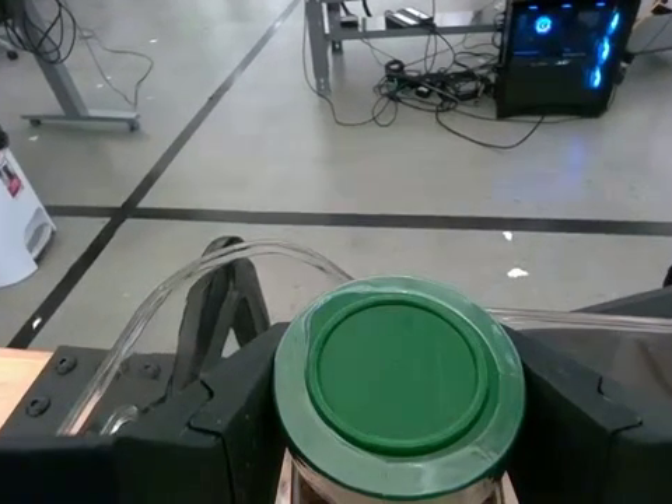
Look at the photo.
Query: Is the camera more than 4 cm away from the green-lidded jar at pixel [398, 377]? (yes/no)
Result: Yes
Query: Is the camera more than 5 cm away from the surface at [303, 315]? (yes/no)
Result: Yes
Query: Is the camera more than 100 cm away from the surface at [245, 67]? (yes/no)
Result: Yes
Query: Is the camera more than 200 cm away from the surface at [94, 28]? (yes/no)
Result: Yes
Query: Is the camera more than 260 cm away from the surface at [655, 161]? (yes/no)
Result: No
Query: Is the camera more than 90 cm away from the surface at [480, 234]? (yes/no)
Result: Yes
